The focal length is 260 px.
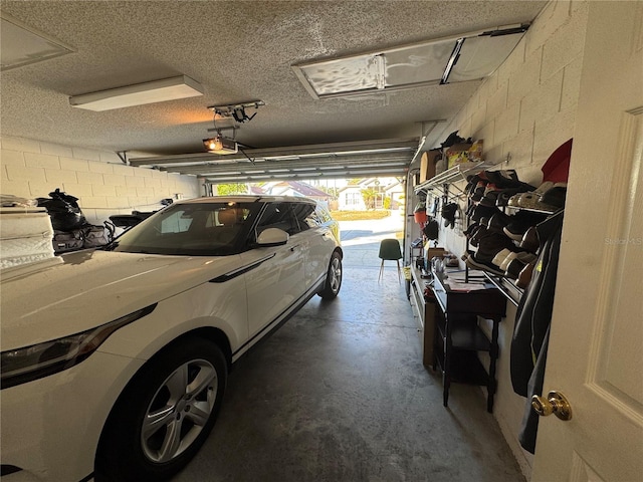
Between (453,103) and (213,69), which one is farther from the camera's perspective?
(453,103)

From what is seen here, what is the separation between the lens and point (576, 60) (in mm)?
1153

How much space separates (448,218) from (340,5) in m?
2.28

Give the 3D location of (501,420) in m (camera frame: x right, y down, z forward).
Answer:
(1.21, 1.20, 1.72)

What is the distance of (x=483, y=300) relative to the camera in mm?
1765

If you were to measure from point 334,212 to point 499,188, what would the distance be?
1930 cm

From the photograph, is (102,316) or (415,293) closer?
(102,316)

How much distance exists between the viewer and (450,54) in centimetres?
181

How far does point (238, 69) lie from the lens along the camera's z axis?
6.68 ft

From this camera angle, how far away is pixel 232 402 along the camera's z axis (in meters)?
1.98

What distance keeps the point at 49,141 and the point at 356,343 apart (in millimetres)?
5696

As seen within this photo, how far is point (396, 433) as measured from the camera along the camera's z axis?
5.54ft

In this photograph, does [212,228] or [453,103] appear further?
[453,103]

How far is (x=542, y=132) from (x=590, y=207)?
1058 millimetres

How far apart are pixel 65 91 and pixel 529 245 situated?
12.3ft

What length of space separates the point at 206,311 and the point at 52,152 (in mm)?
5114

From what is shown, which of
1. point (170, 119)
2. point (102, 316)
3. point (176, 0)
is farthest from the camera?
point (170, 119)

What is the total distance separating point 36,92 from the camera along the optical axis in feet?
7.81

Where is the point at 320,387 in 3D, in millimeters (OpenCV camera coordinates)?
(-4, 1216, 2137)

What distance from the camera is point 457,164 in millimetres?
2227

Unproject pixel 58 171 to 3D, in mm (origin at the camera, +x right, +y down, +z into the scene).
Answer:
(-4540, -1207, 4438)

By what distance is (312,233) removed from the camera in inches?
129

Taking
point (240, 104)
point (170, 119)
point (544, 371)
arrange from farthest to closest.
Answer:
point (170, 119) > point (240, 104) > point (544, 371)
